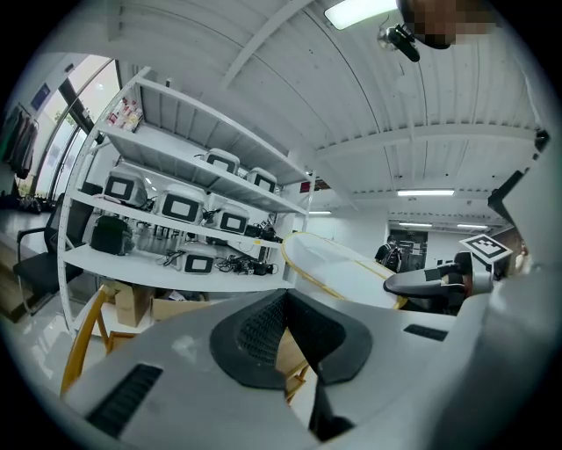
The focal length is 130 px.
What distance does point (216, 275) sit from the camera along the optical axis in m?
1.044

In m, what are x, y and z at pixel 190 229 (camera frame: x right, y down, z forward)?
(-0.582, 0.030, 0.721)

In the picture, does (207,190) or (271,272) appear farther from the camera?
(271,272)

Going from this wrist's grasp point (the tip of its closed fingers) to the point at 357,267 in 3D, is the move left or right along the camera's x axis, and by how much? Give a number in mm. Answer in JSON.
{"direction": "right", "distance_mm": 116}

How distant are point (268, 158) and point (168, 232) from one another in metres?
4.386

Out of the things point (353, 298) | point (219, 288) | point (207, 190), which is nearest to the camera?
point (353, 298)

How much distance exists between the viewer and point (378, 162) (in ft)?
6.865

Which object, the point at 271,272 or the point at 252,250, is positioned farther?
the point at 252,250

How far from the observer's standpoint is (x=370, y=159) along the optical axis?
83.74 inches

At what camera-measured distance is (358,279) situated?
185 mm

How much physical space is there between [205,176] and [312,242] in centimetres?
109.9

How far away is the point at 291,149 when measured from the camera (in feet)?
6.911

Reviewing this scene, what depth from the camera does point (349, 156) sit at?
2245mm

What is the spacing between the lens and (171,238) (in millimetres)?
3707

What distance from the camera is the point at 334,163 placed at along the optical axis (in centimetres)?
257.9

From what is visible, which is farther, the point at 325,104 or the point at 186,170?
the point at 325,104

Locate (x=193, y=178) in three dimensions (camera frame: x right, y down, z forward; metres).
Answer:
(-0.837, -0.426, 1.053)

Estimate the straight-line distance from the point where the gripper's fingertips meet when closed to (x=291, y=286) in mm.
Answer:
1392

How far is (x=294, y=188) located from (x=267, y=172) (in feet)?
2.563

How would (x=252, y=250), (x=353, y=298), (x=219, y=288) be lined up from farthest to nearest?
(x=252, y=250) > (x=219, y=288) > (x=353, y=298)

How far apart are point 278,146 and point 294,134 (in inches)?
12.93

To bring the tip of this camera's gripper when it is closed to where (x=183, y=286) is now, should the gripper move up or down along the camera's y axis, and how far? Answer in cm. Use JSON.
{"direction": "down", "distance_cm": 34.6}

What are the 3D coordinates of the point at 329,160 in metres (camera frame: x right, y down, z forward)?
(0.941, -1.345, 2.532)

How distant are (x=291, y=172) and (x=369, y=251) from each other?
3913mm

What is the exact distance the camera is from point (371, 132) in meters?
1.553

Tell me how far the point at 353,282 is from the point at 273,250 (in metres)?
1.679

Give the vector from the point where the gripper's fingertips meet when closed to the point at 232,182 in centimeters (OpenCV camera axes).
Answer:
(-39.0, -36.6, 80.4)
